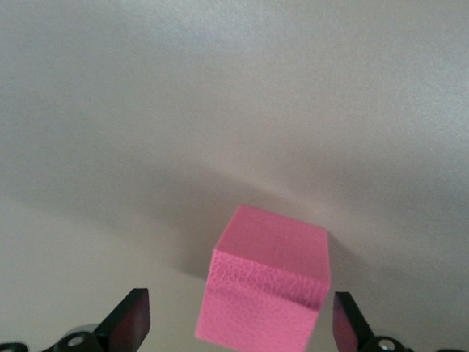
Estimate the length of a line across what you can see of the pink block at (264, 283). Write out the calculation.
Actual size ≈ 5.9 cm
Edges: (210, 267), (323, 302)
Size in the image = √((323 - 210)² + (302 - 267)²) = 118 px
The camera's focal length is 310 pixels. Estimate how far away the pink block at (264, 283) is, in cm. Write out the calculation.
Depth = focal length · actual size / size in the image = 310 · 5.9 / 118 = 15.5 cm
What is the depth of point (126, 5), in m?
0.18
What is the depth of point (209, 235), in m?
0.22
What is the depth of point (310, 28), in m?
0.17
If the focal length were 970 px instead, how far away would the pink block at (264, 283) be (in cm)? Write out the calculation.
Depth = focal length · actual size / size in the image = 970 · 5.9 / 118 = 48.5 cm
